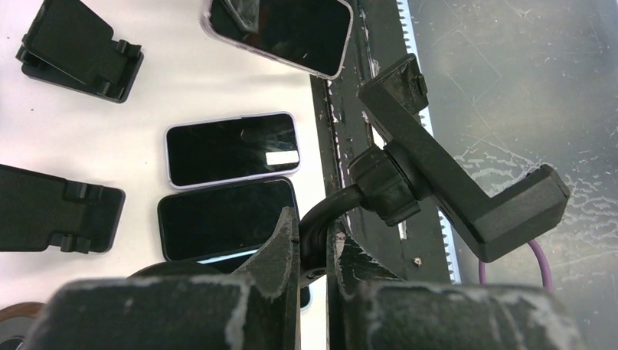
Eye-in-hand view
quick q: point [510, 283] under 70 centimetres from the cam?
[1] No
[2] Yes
2
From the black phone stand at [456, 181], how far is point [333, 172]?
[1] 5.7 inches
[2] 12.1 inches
2
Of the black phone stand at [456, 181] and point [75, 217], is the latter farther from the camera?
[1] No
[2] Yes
2
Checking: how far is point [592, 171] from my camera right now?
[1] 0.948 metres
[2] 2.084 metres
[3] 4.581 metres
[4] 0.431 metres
4
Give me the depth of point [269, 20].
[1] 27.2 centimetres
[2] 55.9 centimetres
1
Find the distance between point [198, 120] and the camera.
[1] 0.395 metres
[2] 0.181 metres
1
